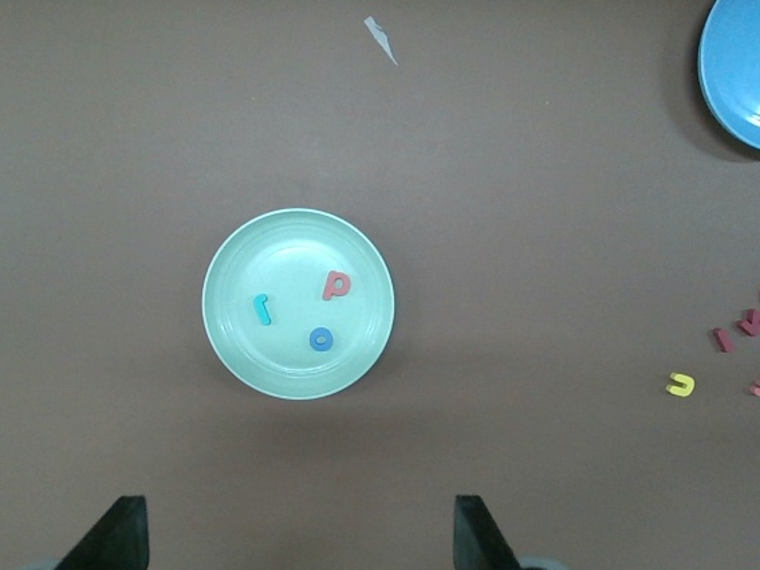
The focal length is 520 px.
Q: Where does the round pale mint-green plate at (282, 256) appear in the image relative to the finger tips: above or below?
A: Above
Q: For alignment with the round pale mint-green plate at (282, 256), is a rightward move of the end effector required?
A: No
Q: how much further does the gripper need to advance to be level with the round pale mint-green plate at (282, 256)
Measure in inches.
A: 15.4
